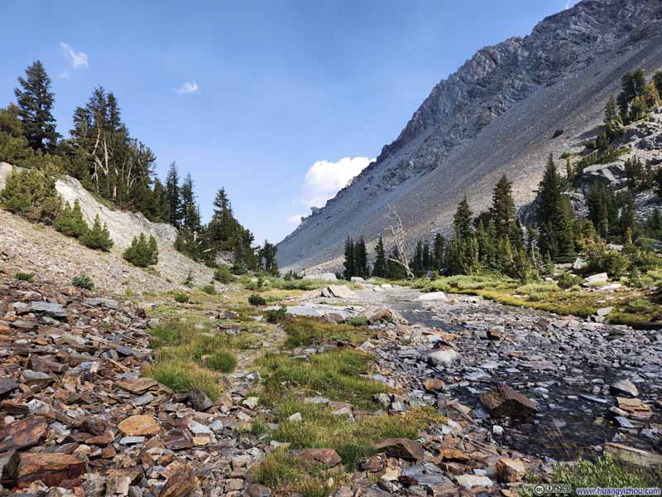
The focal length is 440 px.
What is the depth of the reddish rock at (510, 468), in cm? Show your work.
Opposite edges: (495, 470), (526, 470)
Real size ≈ 22.2 cm
Size in the image = 526 − 495 = 31 px
Distance = focal length × real size ÷ size in the image = 440 × 22.2 ÷ 31 = 315.1 cm
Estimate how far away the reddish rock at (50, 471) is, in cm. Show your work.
Opposite edges: (17, 469), (85, 469)
Real size ≈ 44.4 cm
Size in the image = 85 − 17 = 68 px
Distance = focal length × real size ÷ size in the image = 440 × 44.4 ÷ 68 = 287.3 cm
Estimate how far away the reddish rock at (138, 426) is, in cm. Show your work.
Opposite edges: (117, 426), (160, 426)
Real size ≈ 37.9 cm
Size in the image = 160 − 117 = 43 px
Distance = focal length × real size ÷ size in the image = 440 × 37.9 ÷ 43 = 387.8 cm
